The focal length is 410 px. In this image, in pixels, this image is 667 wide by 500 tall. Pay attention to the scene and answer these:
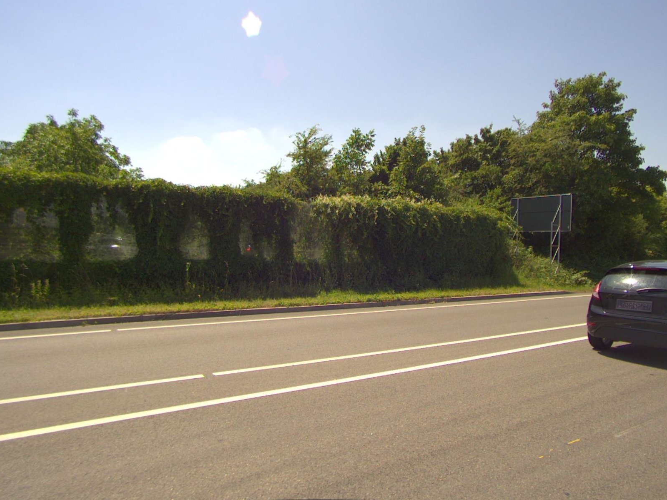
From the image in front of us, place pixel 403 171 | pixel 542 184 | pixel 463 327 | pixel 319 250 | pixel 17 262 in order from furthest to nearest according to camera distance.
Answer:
pixel 542 184 → pixel 403 171 → pixel 319 250 → pixel 17 262 → pixel 463 327

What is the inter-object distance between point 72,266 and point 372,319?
780 cm

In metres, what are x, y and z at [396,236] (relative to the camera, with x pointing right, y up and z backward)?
(2.37, 0.49, -15.63)

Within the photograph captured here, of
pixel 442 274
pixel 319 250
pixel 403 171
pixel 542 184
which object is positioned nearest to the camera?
pixel 319 250

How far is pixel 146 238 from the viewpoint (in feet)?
36.8

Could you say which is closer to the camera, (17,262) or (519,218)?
(17,262)

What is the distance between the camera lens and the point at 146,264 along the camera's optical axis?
11.1 m

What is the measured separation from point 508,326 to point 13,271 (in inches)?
456

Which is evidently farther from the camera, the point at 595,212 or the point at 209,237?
the point at 595,212

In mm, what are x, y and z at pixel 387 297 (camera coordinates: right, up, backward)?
(1581, -1328, -12001)

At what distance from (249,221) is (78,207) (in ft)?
15.4

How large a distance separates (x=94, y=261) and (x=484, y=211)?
15.0m

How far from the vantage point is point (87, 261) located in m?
10.7

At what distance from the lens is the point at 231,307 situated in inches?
371

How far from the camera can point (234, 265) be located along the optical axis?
486 inches

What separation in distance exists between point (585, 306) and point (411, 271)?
980 cm

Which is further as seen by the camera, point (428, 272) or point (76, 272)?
point (428, 272)

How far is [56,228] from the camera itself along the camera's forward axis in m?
10.3

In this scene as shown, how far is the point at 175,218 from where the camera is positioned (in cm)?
1175

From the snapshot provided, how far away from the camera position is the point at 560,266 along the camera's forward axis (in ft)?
72.6

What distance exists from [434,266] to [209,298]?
31.2 feet

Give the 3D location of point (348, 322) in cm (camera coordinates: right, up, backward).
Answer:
(30, -142, -832)

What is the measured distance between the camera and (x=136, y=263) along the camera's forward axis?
36.1 feet
